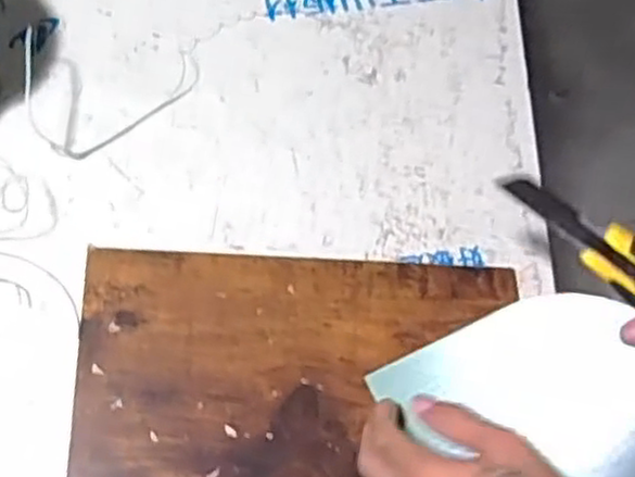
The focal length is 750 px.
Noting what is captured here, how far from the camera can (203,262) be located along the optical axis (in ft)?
1.846

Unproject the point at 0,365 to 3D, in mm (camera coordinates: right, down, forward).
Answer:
(-227, 91, 504)

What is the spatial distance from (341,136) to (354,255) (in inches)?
4.25

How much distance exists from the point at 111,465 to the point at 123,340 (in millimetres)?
88

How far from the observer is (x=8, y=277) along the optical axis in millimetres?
526

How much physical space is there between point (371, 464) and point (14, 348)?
25.8 cm

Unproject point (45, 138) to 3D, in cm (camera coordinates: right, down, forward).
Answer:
(-21.8, -8.0, 57.4)

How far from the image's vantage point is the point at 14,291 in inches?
20.57

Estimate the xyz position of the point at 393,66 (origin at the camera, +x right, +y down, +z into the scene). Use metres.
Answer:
(0.058, -0.145, 0.678)

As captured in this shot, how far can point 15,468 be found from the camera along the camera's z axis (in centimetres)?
47.7

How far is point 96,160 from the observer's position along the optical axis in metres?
0.583

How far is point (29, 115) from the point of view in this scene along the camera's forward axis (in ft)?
1.903

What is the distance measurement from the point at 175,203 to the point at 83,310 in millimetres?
113

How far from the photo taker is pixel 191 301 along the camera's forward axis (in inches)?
21.55

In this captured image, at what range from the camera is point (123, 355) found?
1.702ft

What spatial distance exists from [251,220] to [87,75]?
0.187 metres

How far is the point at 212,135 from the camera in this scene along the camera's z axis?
61.6 centimetres

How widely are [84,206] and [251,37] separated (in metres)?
0.218
